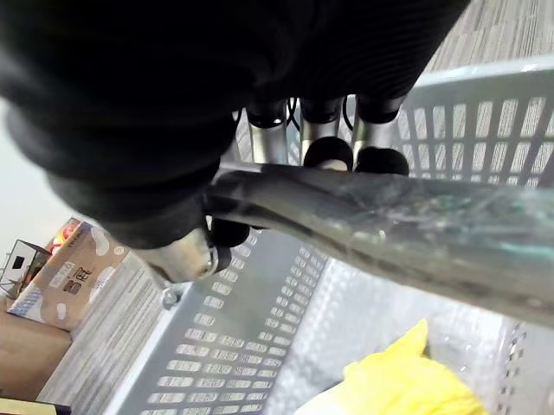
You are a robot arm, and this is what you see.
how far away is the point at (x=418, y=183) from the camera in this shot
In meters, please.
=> The depth is 0.075 m.
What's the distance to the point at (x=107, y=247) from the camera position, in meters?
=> Its depth is about 1.423 m.
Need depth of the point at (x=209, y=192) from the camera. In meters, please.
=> Looks like 0.095 m.
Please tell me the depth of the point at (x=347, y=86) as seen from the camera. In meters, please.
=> It's 0.081 m away.
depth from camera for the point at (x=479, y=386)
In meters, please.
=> The camera is 0.236 m from the point at (x=479, y=386).
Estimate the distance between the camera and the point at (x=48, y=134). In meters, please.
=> It's about 0.049 m away.
